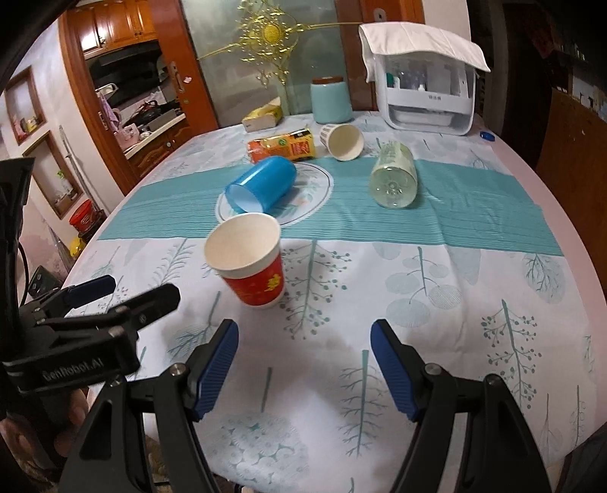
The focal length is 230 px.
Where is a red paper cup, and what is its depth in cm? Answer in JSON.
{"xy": [243, 247], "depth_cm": 20.4}
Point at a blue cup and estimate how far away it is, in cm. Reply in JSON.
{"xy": [256, 190], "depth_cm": 29.1}
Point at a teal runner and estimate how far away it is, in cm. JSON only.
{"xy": [462, 206], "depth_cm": 28.1}
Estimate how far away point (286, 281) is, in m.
0.253
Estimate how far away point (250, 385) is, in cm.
18.3
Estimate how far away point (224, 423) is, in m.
0.162
